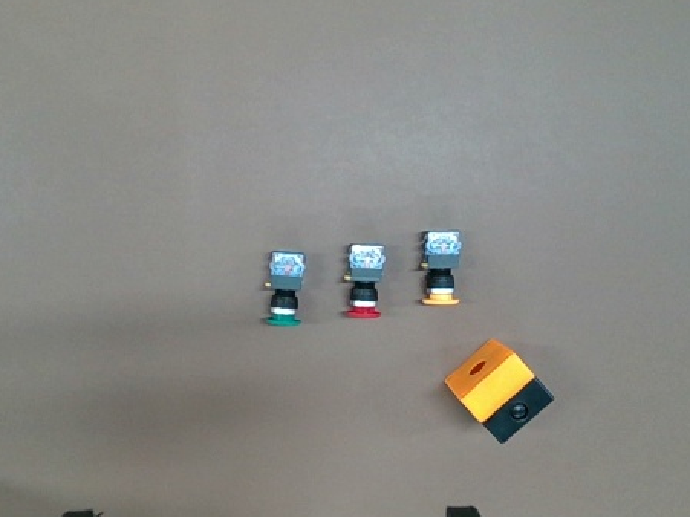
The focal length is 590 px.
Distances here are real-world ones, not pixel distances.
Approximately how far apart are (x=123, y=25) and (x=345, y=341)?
404 millimetres

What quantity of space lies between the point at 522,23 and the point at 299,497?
567mm

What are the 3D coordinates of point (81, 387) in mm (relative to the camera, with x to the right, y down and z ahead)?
(-294, 144, 635)

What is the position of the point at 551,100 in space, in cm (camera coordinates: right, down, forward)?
(21.5, -16.4, 64.3)

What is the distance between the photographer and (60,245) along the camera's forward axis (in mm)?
623

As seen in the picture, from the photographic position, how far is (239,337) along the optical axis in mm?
643

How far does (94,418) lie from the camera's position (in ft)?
2.094

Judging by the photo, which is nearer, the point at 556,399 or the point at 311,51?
the point at 311,51

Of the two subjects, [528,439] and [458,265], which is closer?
[458,265]

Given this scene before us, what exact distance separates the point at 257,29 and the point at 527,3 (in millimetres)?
276

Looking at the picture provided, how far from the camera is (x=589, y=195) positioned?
65.4cm

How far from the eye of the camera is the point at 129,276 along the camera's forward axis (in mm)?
631

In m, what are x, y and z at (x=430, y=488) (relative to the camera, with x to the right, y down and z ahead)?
(0.099, 0.265, 0.669)

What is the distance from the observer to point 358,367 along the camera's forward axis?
65.3 centimetres

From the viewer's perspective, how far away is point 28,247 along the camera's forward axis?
2.037 ft

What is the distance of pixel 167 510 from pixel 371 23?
1.896 feet

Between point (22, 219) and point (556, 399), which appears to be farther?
point (556, 399)

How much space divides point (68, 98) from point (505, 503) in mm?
659

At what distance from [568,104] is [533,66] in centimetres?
5.5

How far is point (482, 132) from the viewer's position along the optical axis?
0.642 meters

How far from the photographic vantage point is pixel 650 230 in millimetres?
661
